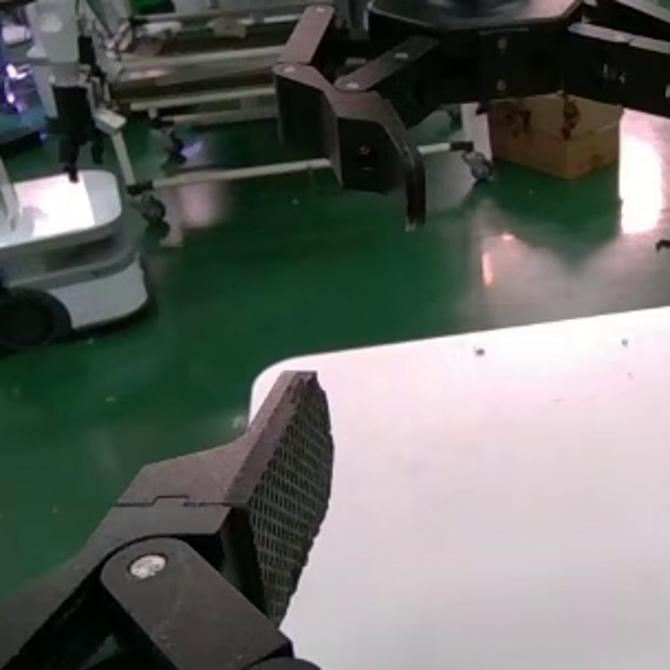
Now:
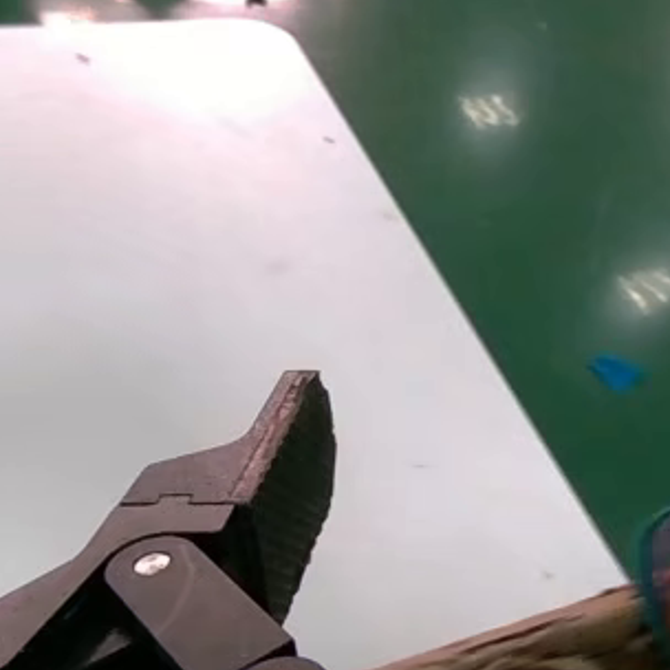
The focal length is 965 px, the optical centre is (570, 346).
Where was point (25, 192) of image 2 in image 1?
[609, 450]
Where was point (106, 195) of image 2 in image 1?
[665, 450]
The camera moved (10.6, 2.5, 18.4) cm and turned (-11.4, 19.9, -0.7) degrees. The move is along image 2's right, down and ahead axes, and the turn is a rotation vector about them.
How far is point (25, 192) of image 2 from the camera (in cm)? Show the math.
Same point in image 1: (609, 450)
Lens distortion: small
With the camera's turn undone = (609, 450) rotated by (11.4, -19.9, 0.7) degrees = (263, 254)
Parallax in x = 263 - 25 = 238 px
Pixels from centre = 263 - 570 = -307 px
Depth = (focal length * move right - pixels from centre * move ahead) / parallax = (965 * 10.6 - (-307) * 18.4) / 238 = (10229 - (-5648.8)) / 238 = 15877.8 / 238 = 66.7 cm
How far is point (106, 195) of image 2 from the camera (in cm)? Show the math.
Same point in image 1: (665, 450)
Lens distortion: small
With the camera's turn undone = (665, 450) rotated by (11.4, -19.9, 0.7) degrees = (323, 255)
Parallax in x = 323 - 106 = 217 px
Pixels from centre = 323 - 570 = -247 px
Depth = (focal length * move right - pixels from centre * move ahead) / parallax = (965 * 10.6 - (-247) * 18.4) / 217 = (10229 - (-4544.8)) / 217 = 14773.8 / 217 = 68.1 cm
